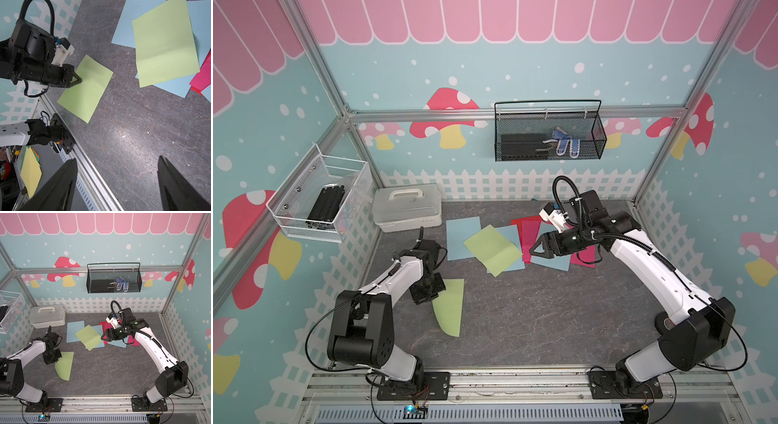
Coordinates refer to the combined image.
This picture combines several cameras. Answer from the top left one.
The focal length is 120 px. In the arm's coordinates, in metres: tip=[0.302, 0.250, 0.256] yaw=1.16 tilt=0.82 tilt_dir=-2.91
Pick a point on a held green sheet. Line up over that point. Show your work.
Held green sheet: at (85, 89)
Going straight down, the gripper lands at: (168, 138)
Gap right in the picture ≈ -0.305 m
Gap up in the picture ≈ 0.165 m
Picture right, in the arm's axes = (cos(yaw), sin(yaw)) = (cos(1.16), sin(1.16)) = (0.399, 0.917)
Picture up, in the arm's axes = (-sin(yaw), cos(yaw)) = (-0.917, 0.399)
Move = gap right · picture right + gap up · picture up = -0.305 · (0.399, 0.917) + 0.165 · (-0.917, 0.399) = (-0.273, -0.214) m
New position = tip + move = (0.302, 0.250) + (-0.273, -0.214) = (0.029, 0.036) m
Length of the move = √((-0.273)² + (-0.214)²) = 0.347 m
Lined up already (within 0.02 m)? 0.347 ≥ 0.02, so no
